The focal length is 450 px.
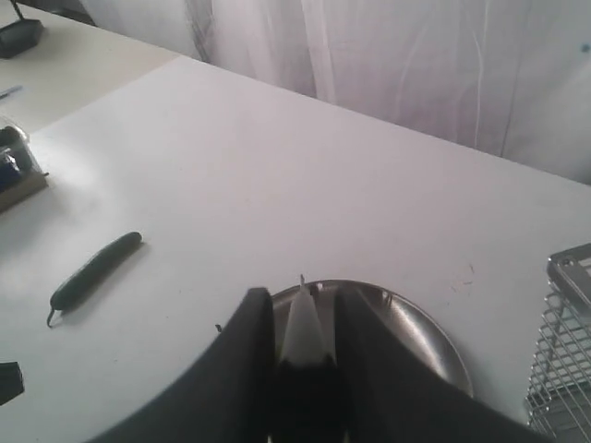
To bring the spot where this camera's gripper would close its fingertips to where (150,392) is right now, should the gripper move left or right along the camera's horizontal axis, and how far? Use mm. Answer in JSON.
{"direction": "left", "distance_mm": 153}

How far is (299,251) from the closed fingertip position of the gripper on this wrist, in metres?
0.481

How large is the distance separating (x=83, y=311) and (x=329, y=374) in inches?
22.22

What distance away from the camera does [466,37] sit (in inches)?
28.45

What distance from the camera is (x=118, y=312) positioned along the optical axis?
0.570 metres

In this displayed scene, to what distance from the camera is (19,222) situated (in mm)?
735

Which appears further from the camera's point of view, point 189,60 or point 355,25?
point 189,60

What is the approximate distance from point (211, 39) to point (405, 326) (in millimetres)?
998

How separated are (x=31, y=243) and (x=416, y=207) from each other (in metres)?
0.570

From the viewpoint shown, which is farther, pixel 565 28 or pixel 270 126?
pixel 270 126

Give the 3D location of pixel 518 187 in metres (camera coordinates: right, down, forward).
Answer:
(0.306, -0.019, 0.627)

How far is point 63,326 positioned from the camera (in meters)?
0.566

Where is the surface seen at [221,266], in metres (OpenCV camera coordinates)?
(-0.097, 0.085, 0.601)

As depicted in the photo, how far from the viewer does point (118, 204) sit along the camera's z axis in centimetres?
73.2

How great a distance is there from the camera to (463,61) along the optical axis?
2.468 feet

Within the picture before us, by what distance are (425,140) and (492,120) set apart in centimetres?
14.0

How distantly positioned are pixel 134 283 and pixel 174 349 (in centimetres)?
12.8

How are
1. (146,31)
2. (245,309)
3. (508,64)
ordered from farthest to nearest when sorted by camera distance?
(146,31) > (508,64) > (245,309)

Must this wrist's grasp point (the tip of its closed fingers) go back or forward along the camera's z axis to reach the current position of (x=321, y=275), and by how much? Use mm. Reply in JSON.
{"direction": "forward", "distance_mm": 444}

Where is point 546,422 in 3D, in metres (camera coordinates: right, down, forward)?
(0.221, 0.193, 0.402)

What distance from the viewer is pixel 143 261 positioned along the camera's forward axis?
630 mm

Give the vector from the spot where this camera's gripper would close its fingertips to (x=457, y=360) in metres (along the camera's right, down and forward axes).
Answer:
(0.157, 0.121, 0.326)

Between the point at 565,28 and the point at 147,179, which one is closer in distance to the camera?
the point at 565,28

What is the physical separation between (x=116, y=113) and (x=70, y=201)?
27.7 cm

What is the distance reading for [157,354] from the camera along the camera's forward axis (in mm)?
515

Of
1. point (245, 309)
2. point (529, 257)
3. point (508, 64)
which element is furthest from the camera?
point (508, 64)

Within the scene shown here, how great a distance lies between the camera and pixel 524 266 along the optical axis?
0.530 meters
